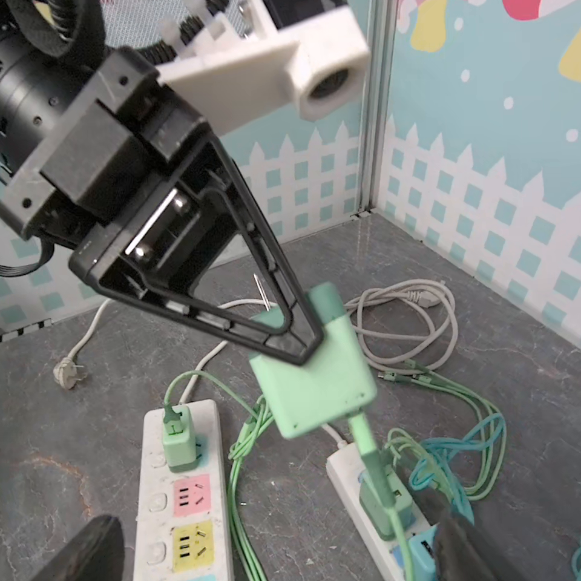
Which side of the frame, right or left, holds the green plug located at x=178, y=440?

left

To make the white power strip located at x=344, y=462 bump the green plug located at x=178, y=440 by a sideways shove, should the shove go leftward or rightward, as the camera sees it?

leftward

